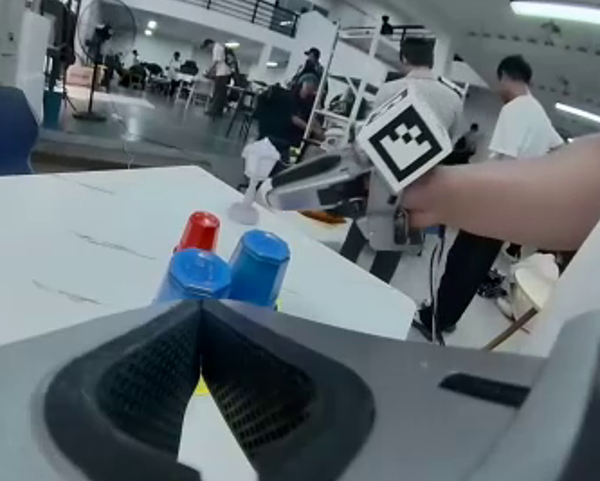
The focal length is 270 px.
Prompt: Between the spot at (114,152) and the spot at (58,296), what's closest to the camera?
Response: The spot at (58,296) is nearer the lens.

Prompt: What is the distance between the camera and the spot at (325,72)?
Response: 2.72 metres from the camera.

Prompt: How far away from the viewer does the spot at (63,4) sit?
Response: Its depth is about 1.59 metres.

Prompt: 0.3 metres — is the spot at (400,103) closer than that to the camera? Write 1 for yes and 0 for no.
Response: 1

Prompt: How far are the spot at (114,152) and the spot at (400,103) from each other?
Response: It comes to 2.50 metres.

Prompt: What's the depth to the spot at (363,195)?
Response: 0.29 metres, roughly.

